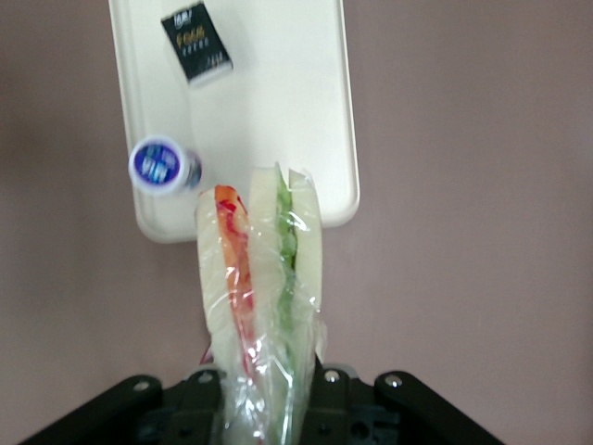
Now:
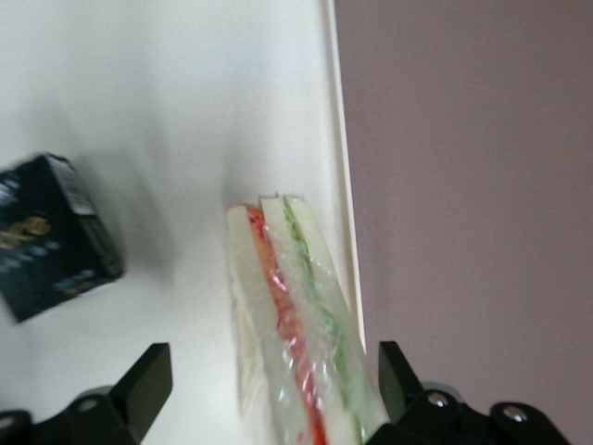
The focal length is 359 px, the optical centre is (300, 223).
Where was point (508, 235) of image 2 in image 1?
[434, 60]
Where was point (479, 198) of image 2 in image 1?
[417, 38]
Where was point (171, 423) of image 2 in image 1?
[251, 150]
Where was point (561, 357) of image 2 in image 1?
[467, 133]
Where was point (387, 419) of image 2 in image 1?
on the gripper
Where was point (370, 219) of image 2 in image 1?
[355, 47]
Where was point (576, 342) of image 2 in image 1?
[477, 125]
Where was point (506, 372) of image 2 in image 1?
[434, 139]
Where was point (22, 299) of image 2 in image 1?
[191, 66]
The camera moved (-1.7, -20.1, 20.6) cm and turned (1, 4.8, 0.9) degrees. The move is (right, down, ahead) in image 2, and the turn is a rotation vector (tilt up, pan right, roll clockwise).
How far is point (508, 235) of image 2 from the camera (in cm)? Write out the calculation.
Match in image 1: (434, 60)
Lens distortion: small
Without the rotation = (434, 60) rotated by (-1, -4.8, -0.9) degrees = (397, 70)
Shift in y = 70 − 235 = -165 px
Pixels from centre = 70 − 223 = -153 px
Depth = (focal length × move down − pixels from centre × move ahead) ÷ shift = (359 × (-20.1) − (-153) × 20.6) ÷ (-165) = (-7215.9 − (-3151.8)) ÷ (-165) = -4064.1 ÷ (-165) = 24.6 cm
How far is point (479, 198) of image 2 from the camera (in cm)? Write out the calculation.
Match in image 1: (417, 38)
Lens distortion: small
Without the rotation = (417, 38) rotated by (-1, -4.8, -0.9) degrees = (381, 48)
Shift in y = 48 − 198 = -150 px
Pixels from centre = 48 − 223 = -175 px
Depth = (focal length × move down − pixels from centre × move ahead) ÷ shift = (359 × (-20.1) − (-175) × 20.6) ÷ (-150) = (-7215.9 − (-3605)) ÷ (-150) = -3610.9 ÷ (-150) = 24.1 cm
